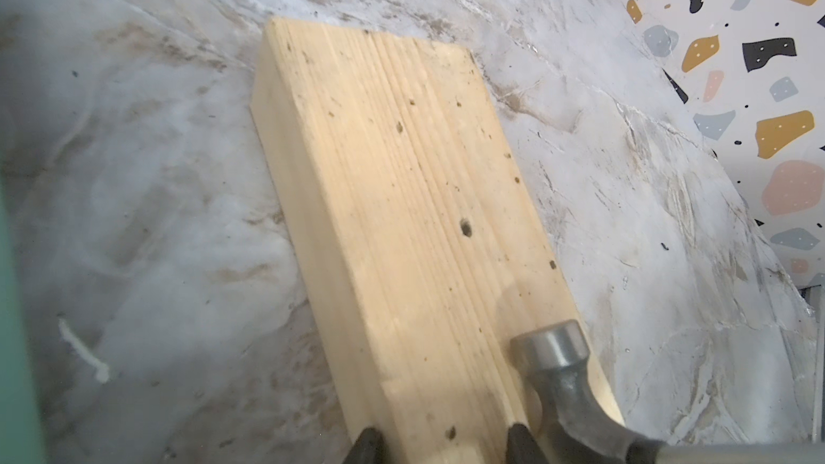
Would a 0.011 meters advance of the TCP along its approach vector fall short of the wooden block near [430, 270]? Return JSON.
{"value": true}

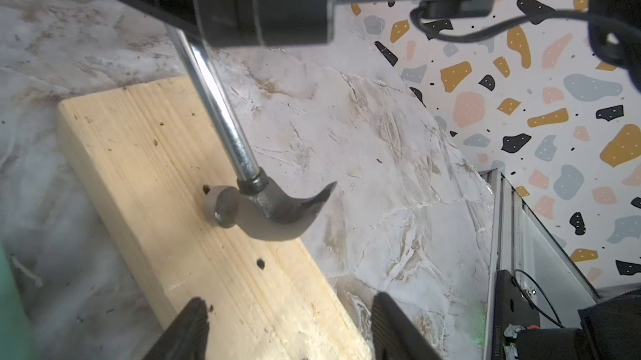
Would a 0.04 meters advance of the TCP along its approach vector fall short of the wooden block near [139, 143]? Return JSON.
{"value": true}

